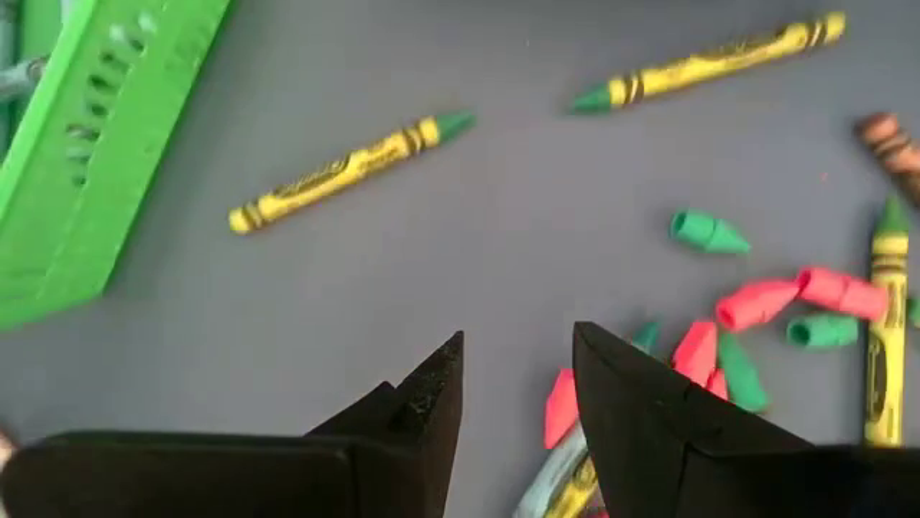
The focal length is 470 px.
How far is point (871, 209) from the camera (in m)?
0.156
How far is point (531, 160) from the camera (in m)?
0.162
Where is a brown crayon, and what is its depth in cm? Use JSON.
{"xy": [893, 146], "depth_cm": 15.0}
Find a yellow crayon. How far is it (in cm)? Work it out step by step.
Pixel: (442, 127)
Opposite edges: (230, 225), (471, 113)
Size in pixels = √((471 - 230)² + (225 - 113)²) = 266 px
True size ≈ 9.2 cm
Distance from the camera = focal length · true size / size in pixels = 470 · 9.2 / 266 = 16.3 cm
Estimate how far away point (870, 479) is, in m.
0.035
